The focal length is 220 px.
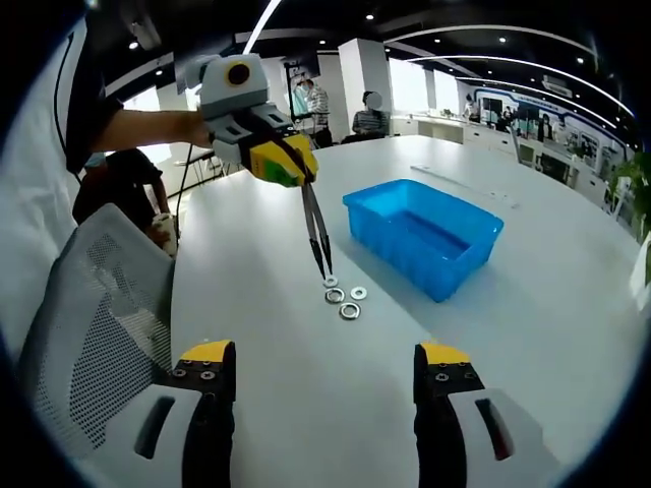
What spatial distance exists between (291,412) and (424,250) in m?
0.167

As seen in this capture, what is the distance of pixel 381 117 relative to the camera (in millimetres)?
2070

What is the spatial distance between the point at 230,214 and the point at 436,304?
397 mm

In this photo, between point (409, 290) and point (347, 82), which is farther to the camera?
point (347, 82)

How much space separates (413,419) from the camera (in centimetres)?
10.2

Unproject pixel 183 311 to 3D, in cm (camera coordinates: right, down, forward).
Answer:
(-16.8, 7.2, 20.3)

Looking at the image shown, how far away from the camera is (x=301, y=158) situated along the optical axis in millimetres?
150

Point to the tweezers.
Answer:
(317, 232)

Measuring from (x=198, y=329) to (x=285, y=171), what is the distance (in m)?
0.177

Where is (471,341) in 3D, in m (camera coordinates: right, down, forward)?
(0.121, 0.077, 0.140)

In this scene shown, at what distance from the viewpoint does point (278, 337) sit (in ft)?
0.568

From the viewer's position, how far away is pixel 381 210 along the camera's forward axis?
0.298 metres

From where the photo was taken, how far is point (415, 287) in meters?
0.200

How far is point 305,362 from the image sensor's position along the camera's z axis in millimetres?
152

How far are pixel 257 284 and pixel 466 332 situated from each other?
0.712ft

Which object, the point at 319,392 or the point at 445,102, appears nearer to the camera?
the point at 319,392

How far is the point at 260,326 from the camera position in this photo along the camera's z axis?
183 mm

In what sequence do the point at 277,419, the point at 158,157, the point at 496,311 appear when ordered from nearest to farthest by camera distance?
the point at 277,419 < the point at 496,311 < the point at 158,157
